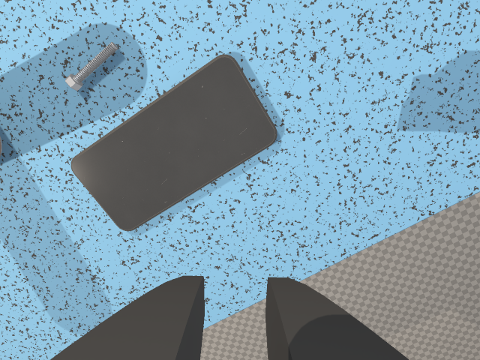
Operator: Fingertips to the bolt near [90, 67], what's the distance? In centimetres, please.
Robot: Approximately 18.4 centimetres.
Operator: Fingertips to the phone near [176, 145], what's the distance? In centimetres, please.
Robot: Approximately 13.7 centimetres.
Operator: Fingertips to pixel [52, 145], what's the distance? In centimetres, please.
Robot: Approximately 20.0 centimetres.
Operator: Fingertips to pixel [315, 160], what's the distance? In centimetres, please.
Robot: Approximately 14.6 centimetres.
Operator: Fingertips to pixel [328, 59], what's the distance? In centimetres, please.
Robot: Approximately 17.2 centimetres.
